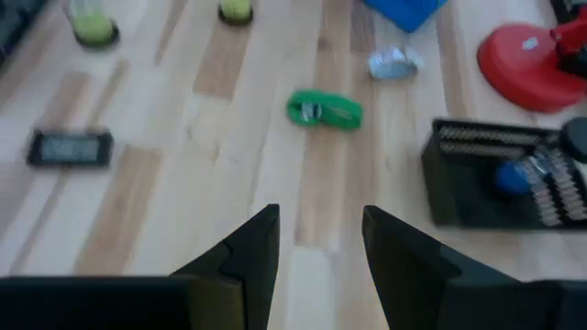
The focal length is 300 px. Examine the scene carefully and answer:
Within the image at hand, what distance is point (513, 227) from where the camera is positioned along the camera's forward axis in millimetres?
287

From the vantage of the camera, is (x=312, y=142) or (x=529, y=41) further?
(x=529, y=41)

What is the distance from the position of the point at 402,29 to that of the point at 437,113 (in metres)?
0.145

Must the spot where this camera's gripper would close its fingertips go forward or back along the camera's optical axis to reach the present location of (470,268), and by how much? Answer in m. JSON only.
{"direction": "back", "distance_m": 0.047}

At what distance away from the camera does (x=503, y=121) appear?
0.387m

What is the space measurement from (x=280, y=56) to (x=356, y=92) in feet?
0.344

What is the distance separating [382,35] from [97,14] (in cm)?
35.2

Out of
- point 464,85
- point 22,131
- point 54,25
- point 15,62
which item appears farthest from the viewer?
point 464,85

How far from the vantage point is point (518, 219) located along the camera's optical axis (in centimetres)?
32.5

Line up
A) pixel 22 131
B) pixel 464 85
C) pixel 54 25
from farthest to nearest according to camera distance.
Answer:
pixel 464 85, pixel 54 25, pixel 22 131

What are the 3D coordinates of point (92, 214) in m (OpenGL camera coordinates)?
(-0.177, -0.043, -0.260)

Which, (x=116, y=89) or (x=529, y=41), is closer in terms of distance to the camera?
(x=116, y=89)

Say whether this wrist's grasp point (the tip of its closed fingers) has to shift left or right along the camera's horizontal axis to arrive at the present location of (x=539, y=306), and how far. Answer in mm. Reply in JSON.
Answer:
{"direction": "right", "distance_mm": 21}

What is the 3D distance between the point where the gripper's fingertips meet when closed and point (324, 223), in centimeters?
18.6

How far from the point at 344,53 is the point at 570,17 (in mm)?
399

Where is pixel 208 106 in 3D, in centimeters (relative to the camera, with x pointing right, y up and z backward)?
(-9.3, 6.5, -32.5)

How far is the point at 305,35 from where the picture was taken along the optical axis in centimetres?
39.5

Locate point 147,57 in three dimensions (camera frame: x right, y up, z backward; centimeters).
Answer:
(-16.8, 12.5, -33.9)

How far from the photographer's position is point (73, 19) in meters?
0.308

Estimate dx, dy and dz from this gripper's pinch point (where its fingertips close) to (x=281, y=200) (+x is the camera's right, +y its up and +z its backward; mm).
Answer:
(-23, -15, -185)

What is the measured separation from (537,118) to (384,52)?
9.30 inches

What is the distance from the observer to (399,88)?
0.381 metres

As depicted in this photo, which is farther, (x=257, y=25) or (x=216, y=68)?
(x=257, y=25)

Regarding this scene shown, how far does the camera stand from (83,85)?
0.311 m

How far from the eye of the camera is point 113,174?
27.8 centimetres

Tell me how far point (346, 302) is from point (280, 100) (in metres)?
0.222

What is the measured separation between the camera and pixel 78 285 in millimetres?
35
